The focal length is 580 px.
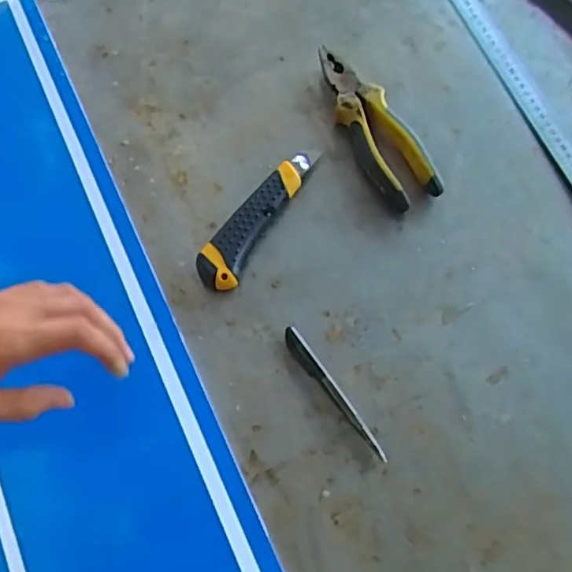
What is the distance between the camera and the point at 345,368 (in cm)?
49.1

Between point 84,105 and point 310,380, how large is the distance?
366 millimetres

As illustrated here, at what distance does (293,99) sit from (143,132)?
0.156 m

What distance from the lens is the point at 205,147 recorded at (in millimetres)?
573

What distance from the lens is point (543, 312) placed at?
19.71 inches

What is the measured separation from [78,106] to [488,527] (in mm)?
530

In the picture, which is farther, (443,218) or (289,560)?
(443,218)

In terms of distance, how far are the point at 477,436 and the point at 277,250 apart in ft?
0.763

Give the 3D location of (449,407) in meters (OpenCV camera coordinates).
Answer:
(0.134, 0.100, 0.476)

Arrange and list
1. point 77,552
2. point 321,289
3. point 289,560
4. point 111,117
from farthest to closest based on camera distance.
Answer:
point 77,552
point 111,117
point 321,289
point 289,560

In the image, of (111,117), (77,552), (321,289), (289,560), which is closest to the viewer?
(289,560)

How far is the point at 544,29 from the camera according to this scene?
0.606 metres

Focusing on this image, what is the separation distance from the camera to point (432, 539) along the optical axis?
44.2 centimetres

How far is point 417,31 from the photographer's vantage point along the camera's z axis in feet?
1.998

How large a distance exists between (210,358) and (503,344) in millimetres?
250

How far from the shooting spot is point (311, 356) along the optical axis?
49.4 centimetres

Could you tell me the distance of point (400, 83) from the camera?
0.595 meters

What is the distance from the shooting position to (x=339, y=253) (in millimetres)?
528

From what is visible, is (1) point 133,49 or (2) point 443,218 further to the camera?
(1) point 133,49

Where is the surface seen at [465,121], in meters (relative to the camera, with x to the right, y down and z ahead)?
(0.175, -0.161, 0.565)

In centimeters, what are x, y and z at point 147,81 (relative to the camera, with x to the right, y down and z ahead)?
(-14.1, -20.8, 58.7)

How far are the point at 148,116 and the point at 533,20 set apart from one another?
0.421m
